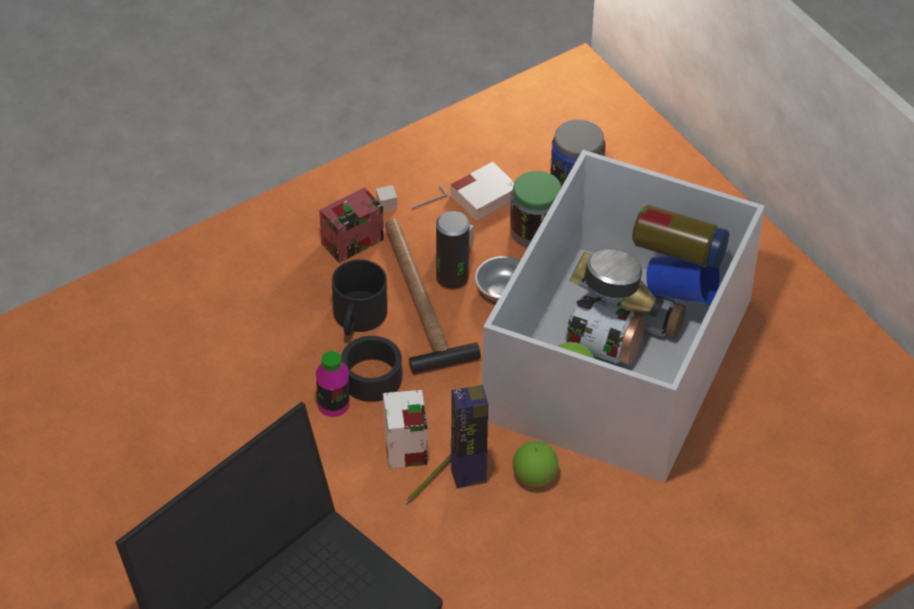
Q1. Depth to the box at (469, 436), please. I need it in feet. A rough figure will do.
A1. 12

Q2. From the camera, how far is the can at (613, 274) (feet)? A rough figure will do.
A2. 12

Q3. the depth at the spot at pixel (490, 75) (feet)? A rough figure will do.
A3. 18

